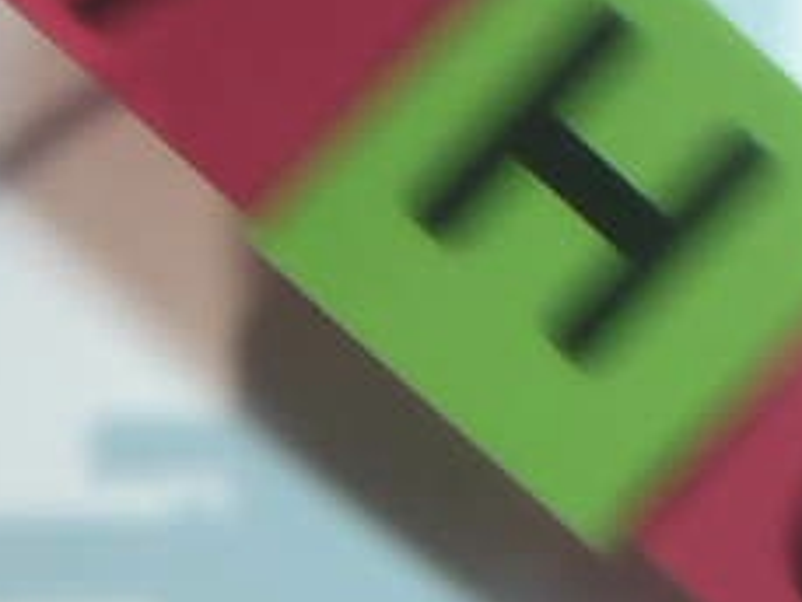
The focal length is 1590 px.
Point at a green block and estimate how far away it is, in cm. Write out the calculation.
Pixel: (590, 274)
Endpoints: (408, 57), (758, 380)
Apparent size = √((758 - 408)² + (380 - 57)²) = 476 px
Real size ≈ 5.0 cm
Depth = focal length × real size / apparent size = 1590 × 5.0 / 476 = 16.7 cm
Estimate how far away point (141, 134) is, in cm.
21.4
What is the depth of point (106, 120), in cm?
21.3
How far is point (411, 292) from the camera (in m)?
0.17
